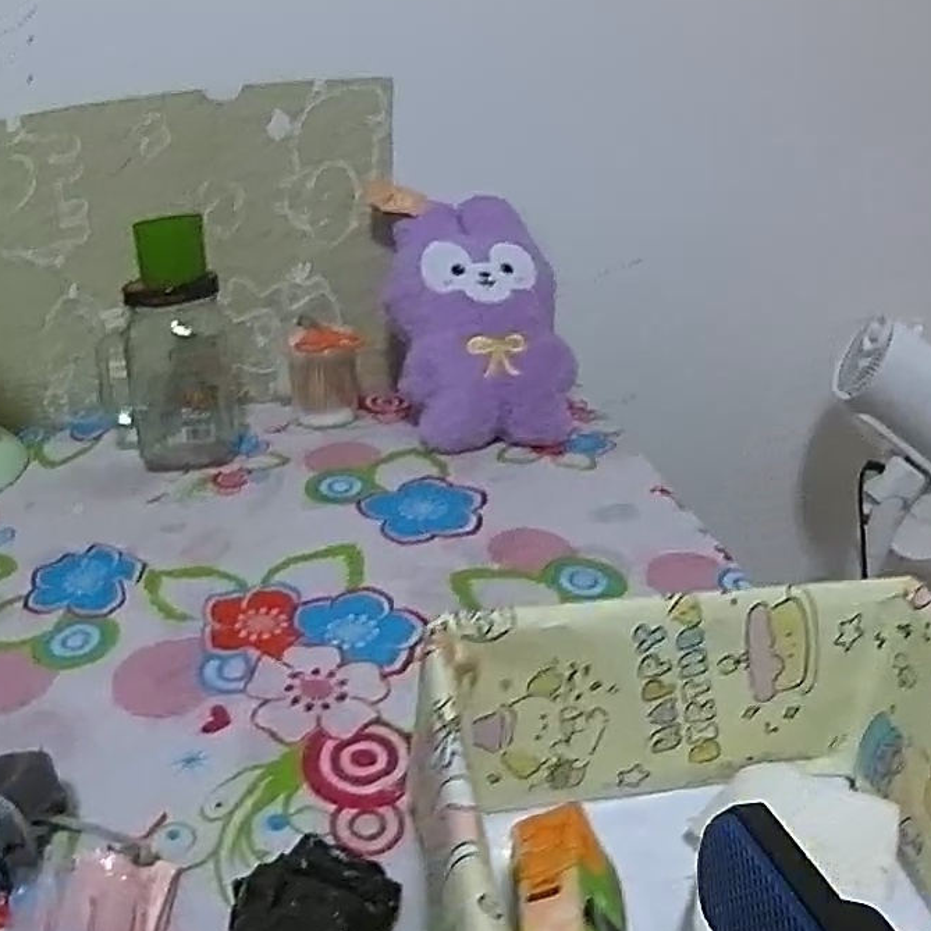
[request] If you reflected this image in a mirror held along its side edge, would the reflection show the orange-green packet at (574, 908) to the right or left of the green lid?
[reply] left
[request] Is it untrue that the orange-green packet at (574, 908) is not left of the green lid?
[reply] no
